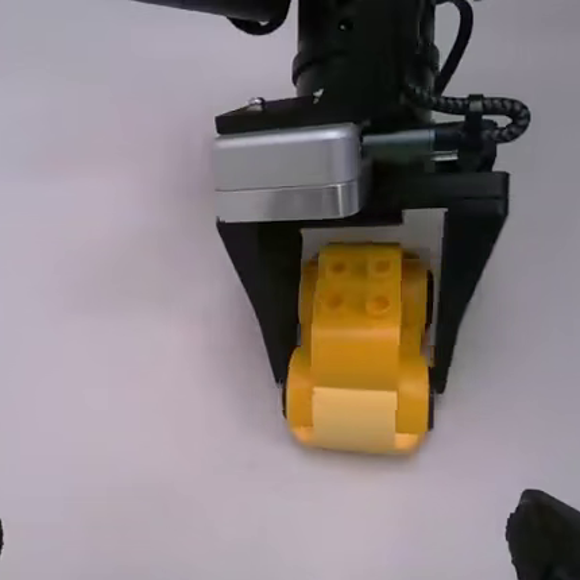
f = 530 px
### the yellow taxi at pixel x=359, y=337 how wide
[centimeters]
approx. 5.3cm

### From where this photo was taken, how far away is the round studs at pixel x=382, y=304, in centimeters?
approx. 19.4cm

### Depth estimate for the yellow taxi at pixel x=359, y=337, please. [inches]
approx. 7.6in

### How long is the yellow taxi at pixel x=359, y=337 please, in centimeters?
approx. 8.2cm

